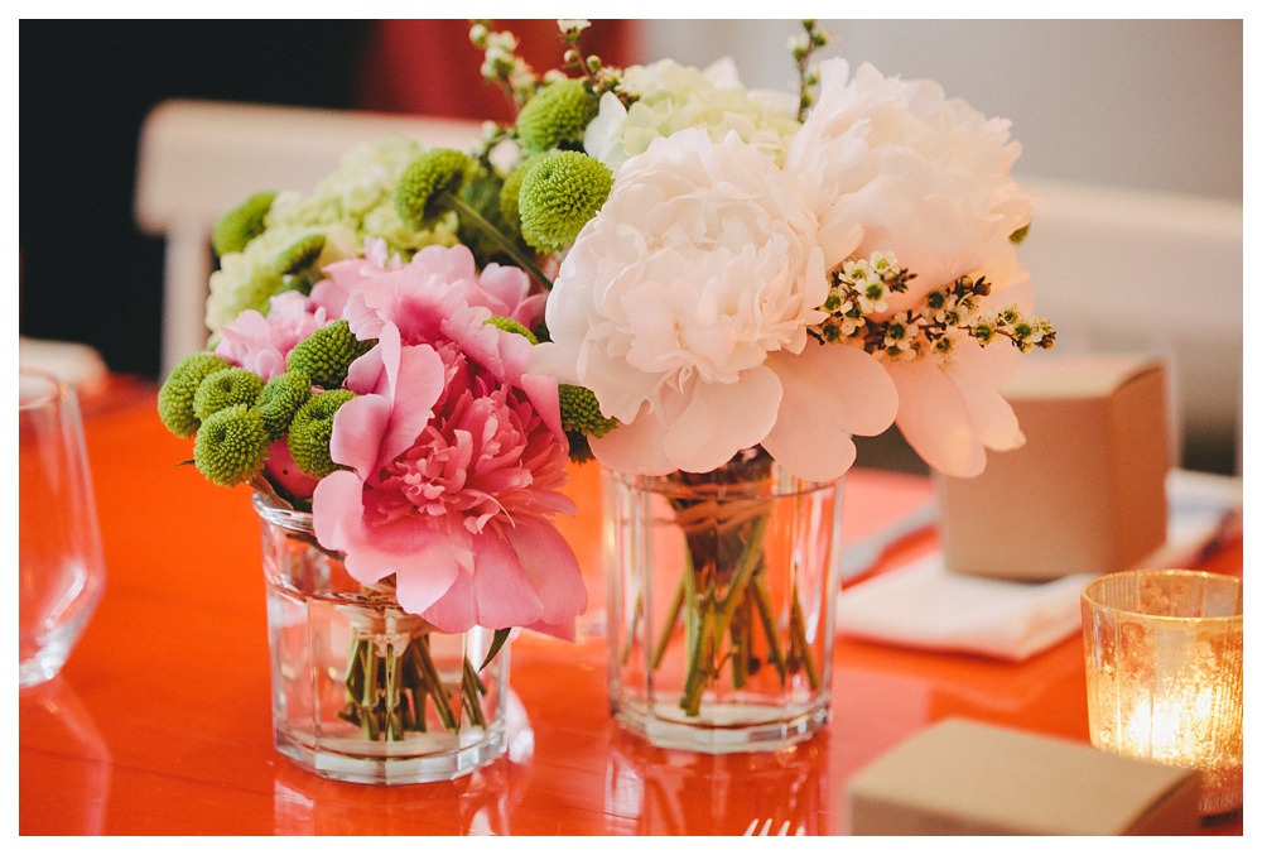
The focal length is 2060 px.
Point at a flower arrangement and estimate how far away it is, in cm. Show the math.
Position in the image: (613, 323)
Opposite edges: (172, 424), (1024, 229)
Size in pixels = sqrt((1024 - 172)**2 + (424 - 229)**2) = 874 px
Physical size ~ 28.9 cm
Distance from the camera = focal length * physical size / size in pixels = 2060 * 28.9 / 874 = 68.1 cm
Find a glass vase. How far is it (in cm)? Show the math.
Position in the image: (722, 604)
Opposite edges: (717, 753), (732, 460)
Size in pixels = sqrt((732 - 717)**2 + (753 - 460)**2) = 293 px
Physical size ~ 10.9 cm
Distance from the camera = focal length * physical size / size in pixels = 2060 * 10.9 / 293 = 76.6 cm
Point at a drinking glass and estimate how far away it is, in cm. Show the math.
Position in the image: (53, 527)
Opposite edges: (51, 375), (53, 673)
Size in pixels = sqrt((53 - 51)**2 + (673 - 375)**2) = 298 px
Physical size ~ 11.9 cm
Distance from the camera = focal length * physical size / size in pixels = 2060 * 11.9 / 298 = 82.3 cm
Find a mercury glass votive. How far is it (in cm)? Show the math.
Position in the image: (1169, 673)
Opposite edges: (1136, 572), (1214, 815)
Size in pixels = sqrt((1214 - 1136)**2 + (815 - 572)**2) = 255 px
Physical size ~ 8.7 cm
Distance from the camera = focal length * physical size / size in pixels = 2060 * 8.7 / 255 = 70.3 cm
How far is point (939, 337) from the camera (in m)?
0.69
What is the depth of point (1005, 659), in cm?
85.9
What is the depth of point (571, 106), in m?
0.73
